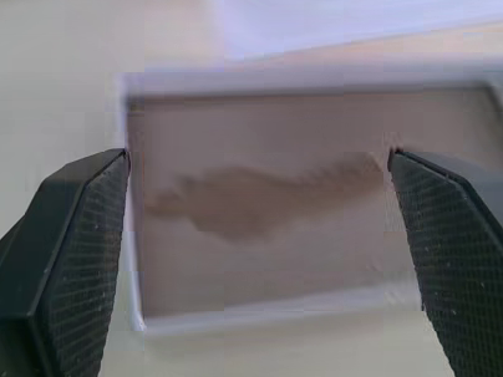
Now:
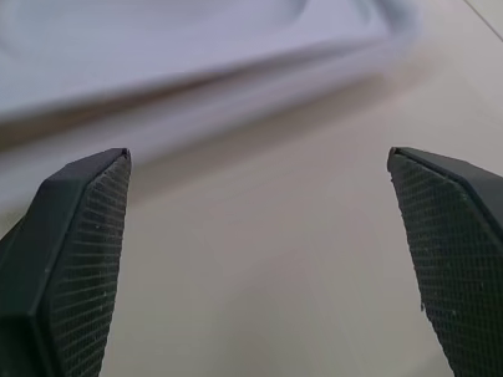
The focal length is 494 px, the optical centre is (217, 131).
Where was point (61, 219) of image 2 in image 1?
on the gripper
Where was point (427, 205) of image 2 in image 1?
on the gripper
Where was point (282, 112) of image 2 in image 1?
hidden
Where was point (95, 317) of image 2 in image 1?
on the gripper
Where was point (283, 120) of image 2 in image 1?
hidden
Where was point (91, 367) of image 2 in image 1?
on the gripper
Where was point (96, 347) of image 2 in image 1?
on the gripper
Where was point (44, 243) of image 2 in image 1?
on the gripper
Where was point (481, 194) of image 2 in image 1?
on the gripper
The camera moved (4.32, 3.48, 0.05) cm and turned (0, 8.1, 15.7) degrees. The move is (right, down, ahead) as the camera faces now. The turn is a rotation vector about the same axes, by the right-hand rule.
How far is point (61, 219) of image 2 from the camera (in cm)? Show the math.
Match in image 1: it moves with the camera, so can't triangulate
Depth by eye ≈ 6.8 cm
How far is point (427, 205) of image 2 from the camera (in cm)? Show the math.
Match in image 1: it moves with the camera, so can't triangulate
Depth by eye ≈ 8.5 cm
